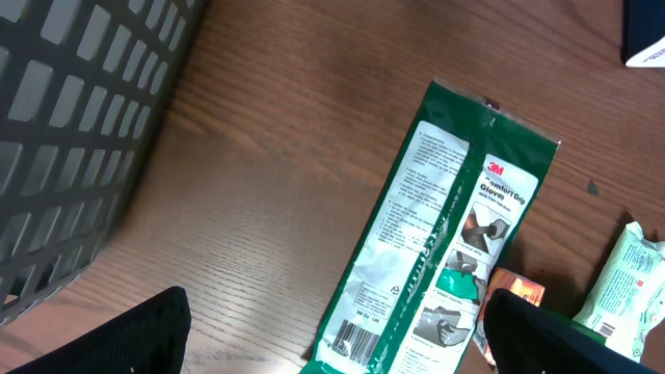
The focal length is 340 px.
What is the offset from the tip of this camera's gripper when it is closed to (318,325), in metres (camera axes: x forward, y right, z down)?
(0.222, -0.015, 0.097)

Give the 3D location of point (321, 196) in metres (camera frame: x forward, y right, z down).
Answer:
(0.315, -0.012, 0.009)

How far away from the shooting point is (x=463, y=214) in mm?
307

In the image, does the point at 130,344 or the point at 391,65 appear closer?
the point at 130,344

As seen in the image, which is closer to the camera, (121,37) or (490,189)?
(121,37)

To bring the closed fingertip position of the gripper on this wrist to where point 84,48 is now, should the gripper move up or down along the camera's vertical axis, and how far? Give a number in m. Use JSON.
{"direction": "up", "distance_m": 0.101}

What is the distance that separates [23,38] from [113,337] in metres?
0.130

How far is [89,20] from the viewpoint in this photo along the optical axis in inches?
6.19

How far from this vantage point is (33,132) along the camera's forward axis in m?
0.151

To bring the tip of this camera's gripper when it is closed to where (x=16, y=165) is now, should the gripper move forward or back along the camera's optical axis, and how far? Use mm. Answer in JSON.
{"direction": "forward", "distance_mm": 53}

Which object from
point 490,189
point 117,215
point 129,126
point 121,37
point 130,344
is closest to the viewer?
point 130,344

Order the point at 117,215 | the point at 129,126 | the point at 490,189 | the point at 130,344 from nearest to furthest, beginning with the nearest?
the point at 130,344 → the point at 129,126 → the point at 117,215 → the point at 490,189

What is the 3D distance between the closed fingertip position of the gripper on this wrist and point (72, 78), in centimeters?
16.6

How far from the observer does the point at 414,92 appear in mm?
317

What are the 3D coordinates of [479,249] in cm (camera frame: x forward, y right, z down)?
(30.7, 13.2, 5.7)

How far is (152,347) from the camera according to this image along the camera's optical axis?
8.0 cm

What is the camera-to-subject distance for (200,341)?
31.3 centimetres

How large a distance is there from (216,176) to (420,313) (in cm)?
22.4

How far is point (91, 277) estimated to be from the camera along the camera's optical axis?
0.305m

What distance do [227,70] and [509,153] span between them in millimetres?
274

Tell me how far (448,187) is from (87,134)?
0.273 m

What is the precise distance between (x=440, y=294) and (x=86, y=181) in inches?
11.30

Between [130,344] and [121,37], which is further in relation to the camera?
[121,37]

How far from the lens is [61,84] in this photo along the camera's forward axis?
0.155 metres

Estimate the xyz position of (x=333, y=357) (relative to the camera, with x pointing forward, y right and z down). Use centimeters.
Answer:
(30.7, -0.2, 15.5)

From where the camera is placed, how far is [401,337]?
1.007ft

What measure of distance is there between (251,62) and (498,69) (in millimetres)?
232
